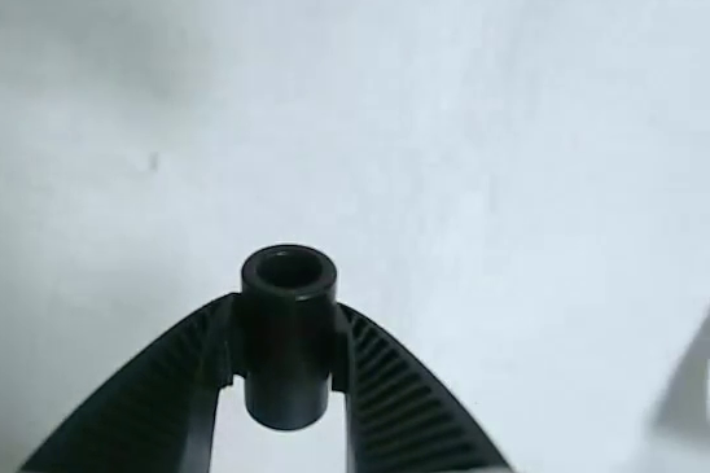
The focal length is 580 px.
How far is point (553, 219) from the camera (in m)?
0.21
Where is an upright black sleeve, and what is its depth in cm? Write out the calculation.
Location: (288, 363)
Edge pixels: (287, 244), (299, 428)
Size in the image = √((299 − 287)² + (428 − 244)²) = 184 px
Real size ≈ 4.4 cm
Distance = focal length × real size ÷ size in the image = 580 × 4.4 ÷ 184 = 13.9 cm
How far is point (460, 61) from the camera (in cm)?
18.9
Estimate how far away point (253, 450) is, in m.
0.25
